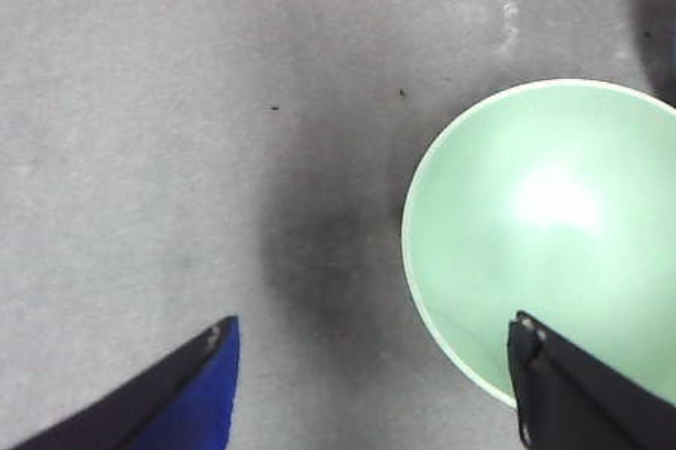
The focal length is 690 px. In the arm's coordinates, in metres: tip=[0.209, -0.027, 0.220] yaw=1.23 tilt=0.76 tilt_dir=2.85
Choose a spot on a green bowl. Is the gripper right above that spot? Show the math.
Green bowl: at (573, 203)
Going straight down, the gripper lands at: (398, 428)
Offset right in the image ≈ 0.094 m
Offset up in the image ≈ 0.110 m
Image right, in the arm's axes = (cos(yaw), sin(yaw)) = (cos(1.23), sin(1.23)) = (0.334, 0.942)
Image up, in the arm's axes = (-sin(yaw), cos(yaw)) = (-0.942, 0.334)
Move = offset right × image right + offset up × image up = 0.094 × (0.334, 0.942) + 0.110 × (-0.942, 0.334) = (-0.072, 0.125) m
Target = tip + move = (0.209, -0.027) + (-0.072, 0.125) = (0.137, 0.098) m
Length of the move = √((-0.072)² + 0.125²) = 0.144 m
Lined up (within 0.02 m)? 0.144 ≥ 0.02, so no
